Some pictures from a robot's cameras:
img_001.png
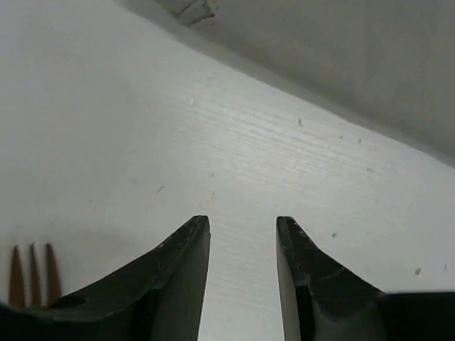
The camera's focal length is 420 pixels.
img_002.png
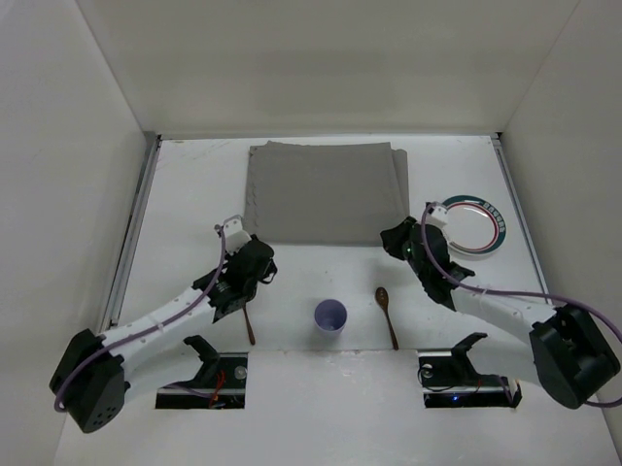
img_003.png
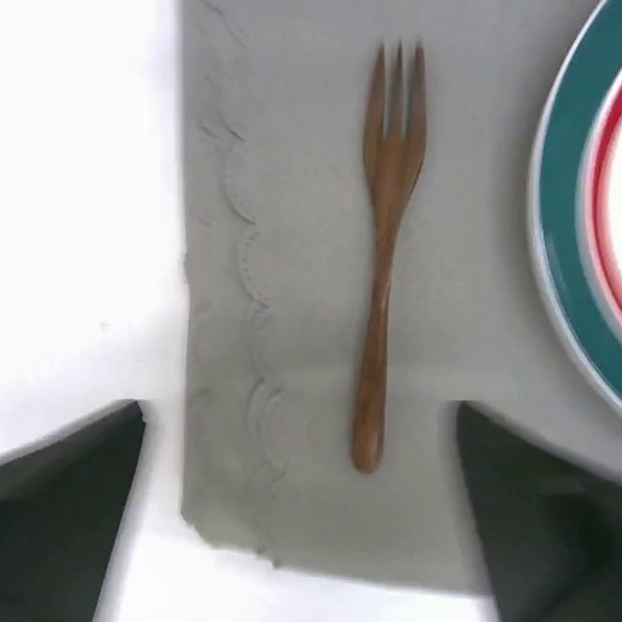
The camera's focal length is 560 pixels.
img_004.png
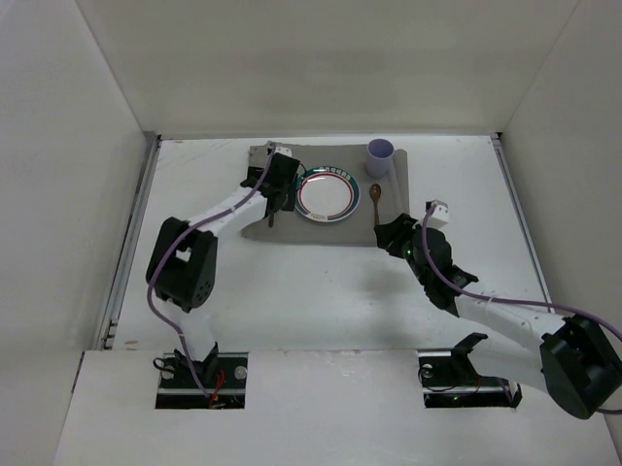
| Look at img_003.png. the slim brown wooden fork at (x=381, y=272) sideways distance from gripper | 2.7 cm to the right. |
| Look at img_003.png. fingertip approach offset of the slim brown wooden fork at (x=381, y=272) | 9.1 cm. |
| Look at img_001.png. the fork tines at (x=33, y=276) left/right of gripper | Left. |
